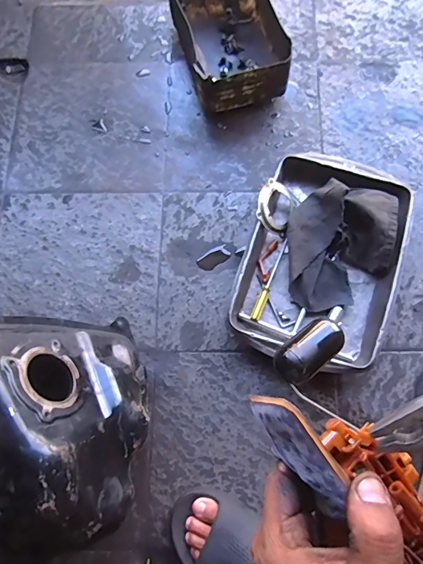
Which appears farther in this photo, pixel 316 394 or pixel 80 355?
pixel 316 394

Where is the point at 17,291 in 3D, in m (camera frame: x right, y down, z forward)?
(-0.332, 0.020, 0.702)

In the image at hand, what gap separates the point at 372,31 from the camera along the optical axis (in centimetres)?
84.2

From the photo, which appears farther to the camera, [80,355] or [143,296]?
[143,296]

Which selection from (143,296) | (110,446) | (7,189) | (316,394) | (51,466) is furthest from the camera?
(7,189)

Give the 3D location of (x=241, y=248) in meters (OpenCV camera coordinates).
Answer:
(0.053, -0.057, 0.702)

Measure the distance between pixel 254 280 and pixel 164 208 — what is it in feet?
0.70

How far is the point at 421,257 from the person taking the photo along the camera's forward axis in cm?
67.2

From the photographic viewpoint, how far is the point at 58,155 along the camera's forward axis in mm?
789

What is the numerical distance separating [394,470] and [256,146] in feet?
2.18

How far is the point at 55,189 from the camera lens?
768 millimetres

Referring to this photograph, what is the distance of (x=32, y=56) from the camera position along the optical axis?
0.87 m

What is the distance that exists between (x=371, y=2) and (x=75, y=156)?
0.69m

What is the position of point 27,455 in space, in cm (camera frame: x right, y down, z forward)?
(-17.6, 16.7, 37.8)

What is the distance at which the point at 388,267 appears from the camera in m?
0.63

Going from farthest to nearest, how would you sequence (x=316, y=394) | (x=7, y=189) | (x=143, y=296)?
(x=7, y=189) > (x=143, y=296) > (x=316, y=394)

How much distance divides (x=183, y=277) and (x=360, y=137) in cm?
42.9

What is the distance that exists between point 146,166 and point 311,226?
0.33 meters

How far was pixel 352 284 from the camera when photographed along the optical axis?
0.68m

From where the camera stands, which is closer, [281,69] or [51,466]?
[51,466]

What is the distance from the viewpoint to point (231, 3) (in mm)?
876

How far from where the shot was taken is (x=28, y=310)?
690 mm

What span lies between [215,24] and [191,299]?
0.58 metres
